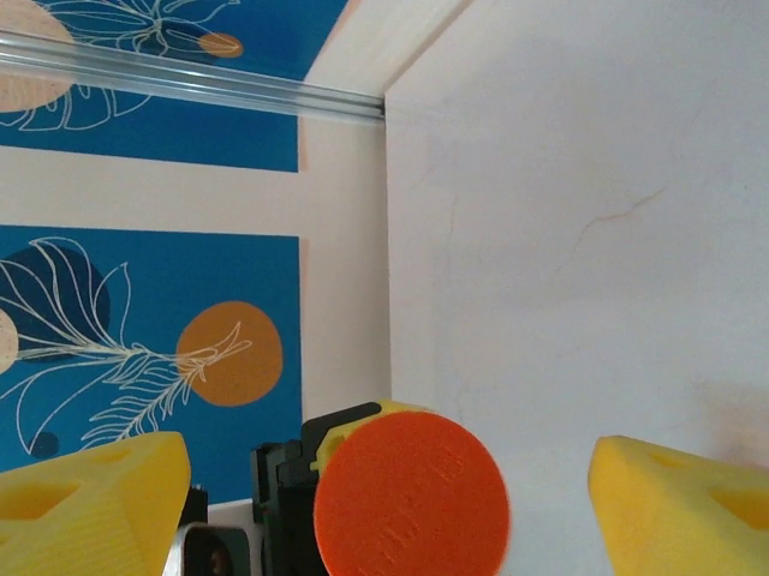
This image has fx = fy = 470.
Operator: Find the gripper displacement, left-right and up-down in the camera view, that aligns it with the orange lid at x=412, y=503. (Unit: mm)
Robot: 6 to the right; 31 down
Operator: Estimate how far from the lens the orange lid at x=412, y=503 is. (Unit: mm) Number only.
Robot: 121
